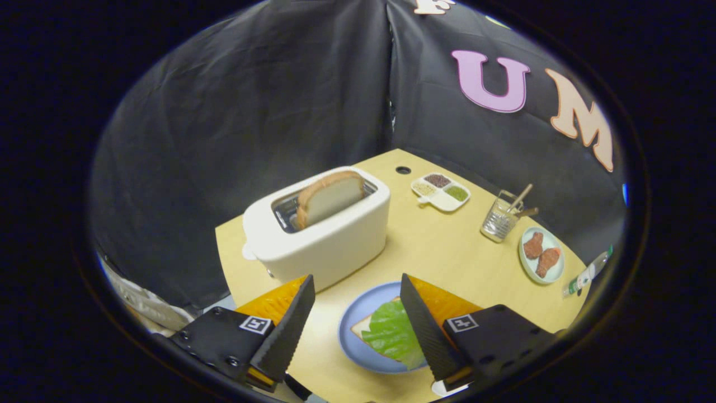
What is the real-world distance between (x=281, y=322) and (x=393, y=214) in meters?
0.421

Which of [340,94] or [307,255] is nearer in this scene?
[307,255]

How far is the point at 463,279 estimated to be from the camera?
1.042 feet

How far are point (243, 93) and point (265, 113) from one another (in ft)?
0.436

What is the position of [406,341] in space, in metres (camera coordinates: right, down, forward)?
(0.065, 0.231, 0.202)

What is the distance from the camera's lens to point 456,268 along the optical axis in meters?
0.338

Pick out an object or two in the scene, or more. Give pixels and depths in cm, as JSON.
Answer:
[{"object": "bread", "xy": [361, 326], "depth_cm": 23.0}]

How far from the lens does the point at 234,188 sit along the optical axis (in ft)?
1.861

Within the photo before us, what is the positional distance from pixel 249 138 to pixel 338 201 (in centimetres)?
53.2

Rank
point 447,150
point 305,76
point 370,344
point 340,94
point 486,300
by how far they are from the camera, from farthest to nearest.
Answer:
point 447,150 → point 340,94 → point 305,76 → point 486,300 → point 370,344

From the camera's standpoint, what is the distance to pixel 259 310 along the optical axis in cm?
7.7

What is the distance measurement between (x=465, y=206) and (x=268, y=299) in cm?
52.9

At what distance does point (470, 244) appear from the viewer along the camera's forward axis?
382 mm

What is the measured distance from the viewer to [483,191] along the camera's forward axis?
53.3cm

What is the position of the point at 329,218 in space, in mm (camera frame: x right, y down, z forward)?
(-43, 14, 227)

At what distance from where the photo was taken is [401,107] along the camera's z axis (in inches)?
27.74

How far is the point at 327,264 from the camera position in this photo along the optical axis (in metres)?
0.256

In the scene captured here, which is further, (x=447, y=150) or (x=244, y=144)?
(x=447, y=150)
